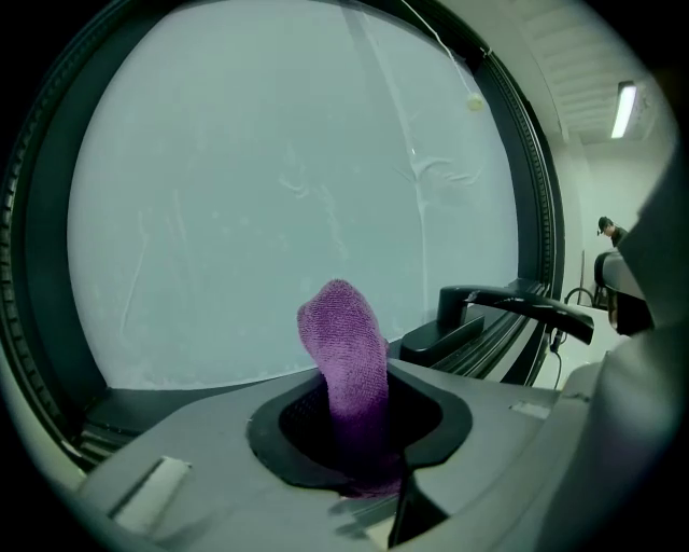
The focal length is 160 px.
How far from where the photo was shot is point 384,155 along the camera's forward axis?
0.136m

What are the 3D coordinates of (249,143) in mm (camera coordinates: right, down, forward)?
(-75, -104, 94)

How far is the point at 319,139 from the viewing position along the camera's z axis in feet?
0.370

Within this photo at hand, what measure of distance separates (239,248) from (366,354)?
11.2cm

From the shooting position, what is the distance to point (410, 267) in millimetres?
166

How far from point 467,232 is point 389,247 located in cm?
14.5

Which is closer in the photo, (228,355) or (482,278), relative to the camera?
(228,355)

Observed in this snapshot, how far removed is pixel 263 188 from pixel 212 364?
15.3 centimetres

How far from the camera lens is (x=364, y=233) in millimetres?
141

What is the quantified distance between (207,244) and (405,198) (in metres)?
0.181

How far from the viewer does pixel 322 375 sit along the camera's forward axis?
0.264ft

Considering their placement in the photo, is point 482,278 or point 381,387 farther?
point 482,278

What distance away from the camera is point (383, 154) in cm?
13.6

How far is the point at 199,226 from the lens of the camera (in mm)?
93

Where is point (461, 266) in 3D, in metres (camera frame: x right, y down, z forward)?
(0.161, -0.015, 0.200)

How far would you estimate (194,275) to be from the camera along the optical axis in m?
0.096

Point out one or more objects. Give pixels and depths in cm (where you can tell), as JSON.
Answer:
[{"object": "frosted pane", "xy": [291, 183], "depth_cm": 11.3}, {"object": "black window handle", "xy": [506, 304]}, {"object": "cloth", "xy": [346, 350], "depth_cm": 8.0}]
